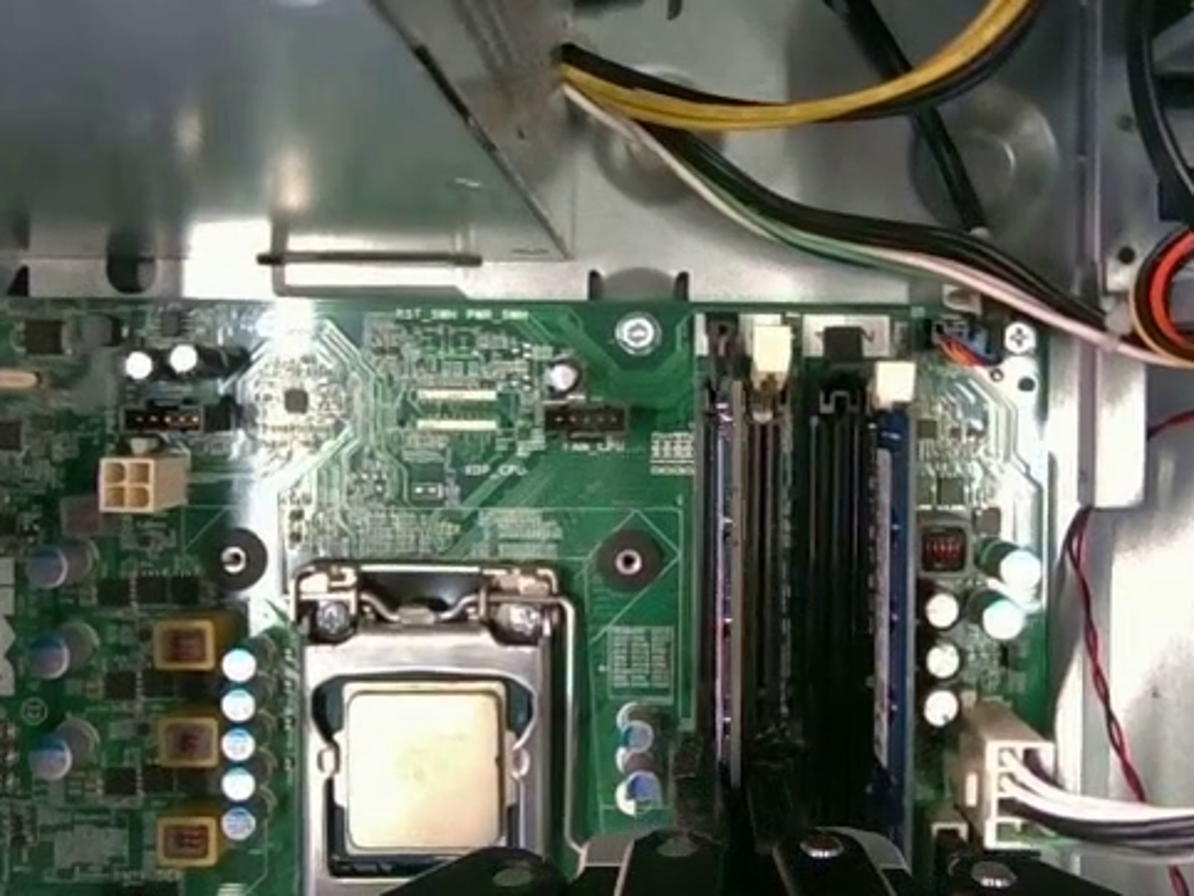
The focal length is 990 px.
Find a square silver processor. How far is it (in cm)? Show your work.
Location: (422, 746)
Opposite edges: (421, 681), (421, 852)
Size in the image = 852 − 681 = 171 px
Physical size ≈ 3.3 cm
Depth = focal length × physical size / size in the image = 990 × 3.3 / 171 = 19.1 cm
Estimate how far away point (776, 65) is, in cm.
19.9
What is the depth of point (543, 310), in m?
0.19
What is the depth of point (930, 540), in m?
0.18
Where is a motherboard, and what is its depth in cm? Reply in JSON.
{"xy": [296, 602], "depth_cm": 18.3}
